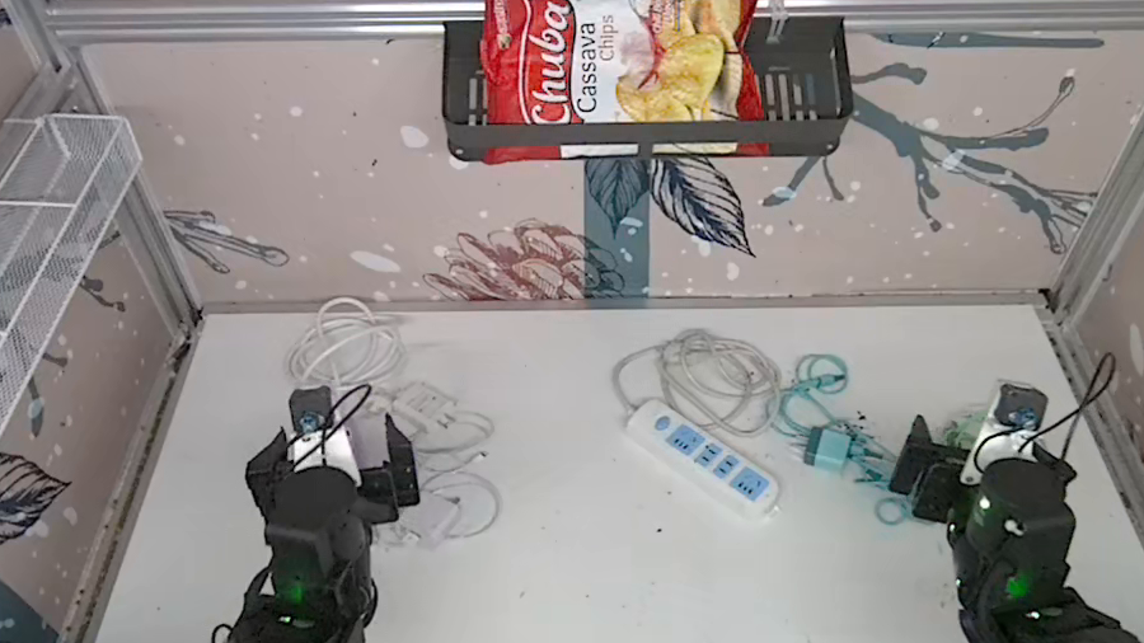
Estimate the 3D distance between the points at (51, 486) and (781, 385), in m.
0.836
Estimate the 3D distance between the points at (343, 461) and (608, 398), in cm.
44.8
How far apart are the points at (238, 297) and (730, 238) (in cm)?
68.4
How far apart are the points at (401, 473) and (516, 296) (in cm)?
51.9
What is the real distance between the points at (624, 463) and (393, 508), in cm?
34.8
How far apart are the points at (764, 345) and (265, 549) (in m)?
0.766
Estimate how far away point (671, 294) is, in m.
1.289
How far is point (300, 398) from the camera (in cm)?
73.9
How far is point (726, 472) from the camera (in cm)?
104.1
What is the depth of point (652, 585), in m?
0.974
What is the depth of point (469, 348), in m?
1.205
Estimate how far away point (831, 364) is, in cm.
118.2
